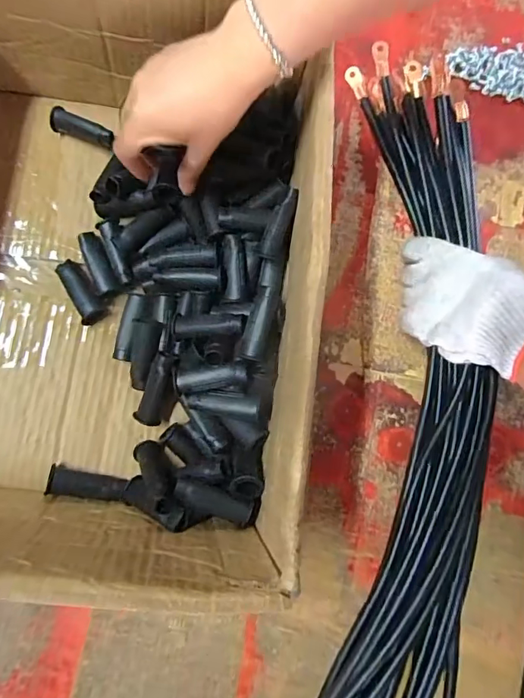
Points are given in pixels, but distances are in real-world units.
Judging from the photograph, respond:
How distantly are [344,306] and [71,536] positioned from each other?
0.304m

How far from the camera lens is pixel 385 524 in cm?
43.3

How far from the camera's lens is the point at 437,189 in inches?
16.26

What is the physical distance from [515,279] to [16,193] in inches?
17.37

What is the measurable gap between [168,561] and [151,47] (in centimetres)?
39.2

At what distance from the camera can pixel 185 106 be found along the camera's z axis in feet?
0.951

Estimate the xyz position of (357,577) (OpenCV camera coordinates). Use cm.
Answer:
(8.0, 19.3, 42.6)

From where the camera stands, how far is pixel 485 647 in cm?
41.8

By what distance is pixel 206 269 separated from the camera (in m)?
0.387

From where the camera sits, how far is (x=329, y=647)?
0.421 metres

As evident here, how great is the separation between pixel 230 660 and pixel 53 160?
1.566ft

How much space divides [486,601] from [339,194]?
395mm

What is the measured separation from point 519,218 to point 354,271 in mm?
179

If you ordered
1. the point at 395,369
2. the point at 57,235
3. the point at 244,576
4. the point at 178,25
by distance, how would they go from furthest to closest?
1. the point at 395,369
2. the point at 57,235
3. the point at 178,25
4. the point at 244,576

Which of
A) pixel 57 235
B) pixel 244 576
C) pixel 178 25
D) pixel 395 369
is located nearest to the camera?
pixel 244 576

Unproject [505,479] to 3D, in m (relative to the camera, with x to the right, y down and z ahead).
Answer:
(0.217, 0.112, 0.440)

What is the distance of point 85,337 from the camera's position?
40.5 centimetres

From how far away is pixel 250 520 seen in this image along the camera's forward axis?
0.368m

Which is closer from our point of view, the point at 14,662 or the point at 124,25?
the point at 124,25

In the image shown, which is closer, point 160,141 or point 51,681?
point 160,141

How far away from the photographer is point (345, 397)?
0.445 m

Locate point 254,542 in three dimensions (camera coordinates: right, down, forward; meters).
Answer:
(-0.007, 0.134, 0.342)

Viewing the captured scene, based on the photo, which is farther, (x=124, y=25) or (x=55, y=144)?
(x=55, y=144)
